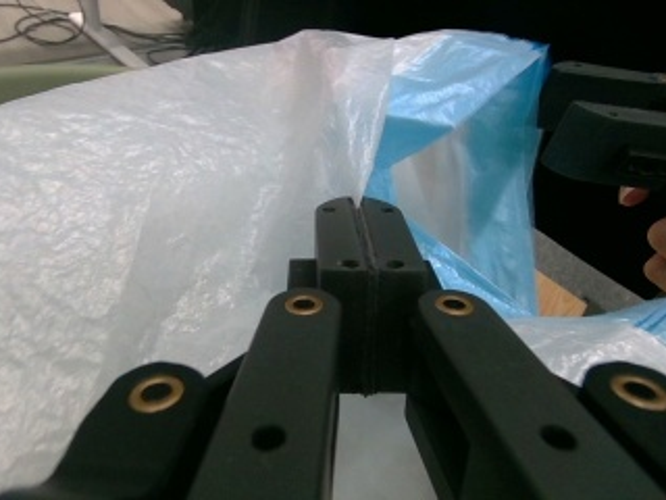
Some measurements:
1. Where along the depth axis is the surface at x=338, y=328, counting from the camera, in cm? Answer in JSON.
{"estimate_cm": 7.3}
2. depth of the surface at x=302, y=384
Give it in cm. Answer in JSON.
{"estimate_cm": 6.0}
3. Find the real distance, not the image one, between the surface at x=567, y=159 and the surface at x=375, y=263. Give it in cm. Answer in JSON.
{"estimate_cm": 11.2}
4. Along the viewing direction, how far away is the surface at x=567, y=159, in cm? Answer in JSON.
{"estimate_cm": 16.3}
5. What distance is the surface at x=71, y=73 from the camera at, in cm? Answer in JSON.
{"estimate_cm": 18.8}
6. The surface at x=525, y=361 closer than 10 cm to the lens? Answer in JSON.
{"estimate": true}
